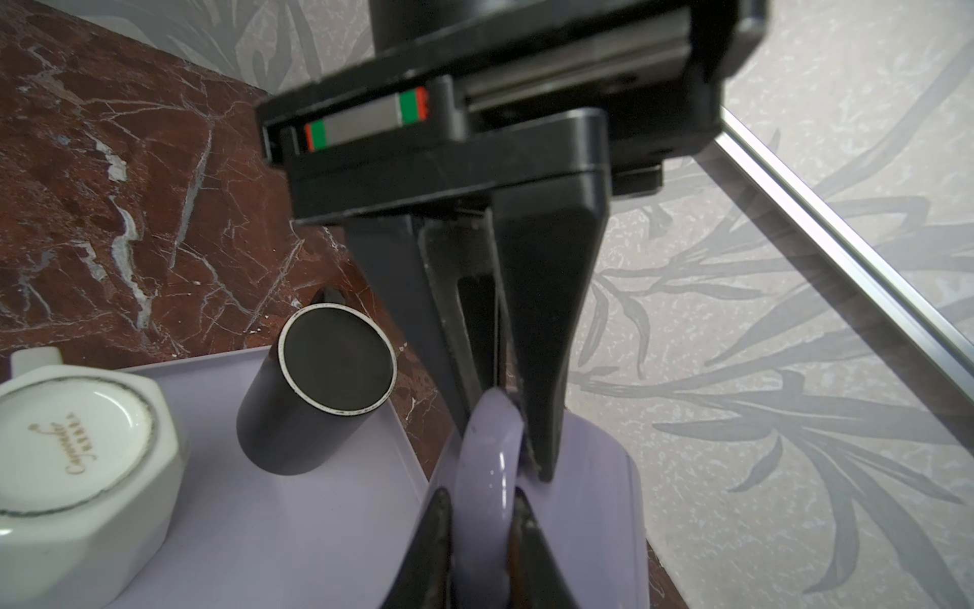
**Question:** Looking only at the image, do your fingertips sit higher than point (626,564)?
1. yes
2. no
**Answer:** 1

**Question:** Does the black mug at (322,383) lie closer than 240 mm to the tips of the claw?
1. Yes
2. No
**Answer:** 1

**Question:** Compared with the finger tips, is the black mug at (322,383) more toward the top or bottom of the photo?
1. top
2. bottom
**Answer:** 1

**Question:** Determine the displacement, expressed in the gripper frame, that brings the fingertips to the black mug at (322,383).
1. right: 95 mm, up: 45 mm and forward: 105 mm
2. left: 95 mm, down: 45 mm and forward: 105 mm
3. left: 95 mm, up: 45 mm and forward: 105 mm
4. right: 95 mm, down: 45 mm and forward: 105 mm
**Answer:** 2

